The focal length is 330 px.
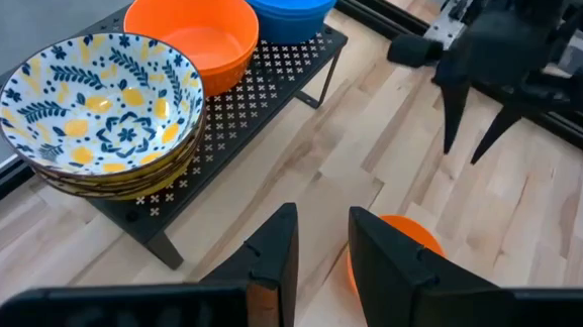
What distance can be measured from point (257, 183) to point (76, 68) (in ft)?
0.808

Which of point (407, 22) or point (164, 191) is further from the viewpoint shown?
point (407, 22)

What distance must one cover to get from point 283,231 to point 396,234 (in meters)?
0.029

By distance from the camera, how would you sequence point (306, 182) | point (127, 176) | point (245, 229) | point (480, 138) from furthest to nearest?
point (480, 138)
point (306, 182)
point (245, 229)
point (127, 176)

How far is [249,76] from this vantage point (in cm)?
34.5

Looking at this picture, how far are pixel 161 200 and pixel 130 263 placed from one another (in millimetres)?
149

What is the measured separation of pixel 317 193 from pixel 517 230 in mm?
291

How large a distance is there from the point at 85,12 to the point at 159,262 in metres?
1.927

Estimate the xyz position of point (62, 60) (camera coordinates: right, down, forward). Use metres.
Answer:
(-0.160, -0.072, 0.228)

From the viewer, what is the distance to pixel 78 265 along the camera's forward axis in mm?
360

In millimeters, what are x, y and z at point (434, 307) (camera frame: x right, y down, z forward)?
(24, 24, 53)

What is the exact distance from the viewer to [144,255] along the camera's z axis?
0.373 metres

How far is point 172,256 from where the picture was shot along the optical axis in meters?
0.338

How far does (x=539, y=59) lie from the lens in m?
0.210

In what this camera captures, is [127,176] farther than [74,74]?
No

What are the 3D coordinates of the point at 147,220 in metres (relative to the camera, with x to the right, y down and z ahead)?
(-0.114, 0.045, 0.259)

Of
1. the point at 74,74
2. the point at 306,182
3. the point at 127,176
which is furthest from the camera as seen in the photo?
the point at 306,182

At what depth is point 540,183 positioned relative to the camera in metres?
0.498

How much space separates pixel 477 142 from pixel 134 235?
506mm

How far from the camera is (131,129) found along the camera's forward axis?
253 millimetres

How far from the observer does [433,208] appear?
45.2cm

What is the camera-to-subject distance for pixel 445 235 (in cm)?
43.5

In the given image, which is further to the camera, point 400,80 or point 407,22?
point 407,22
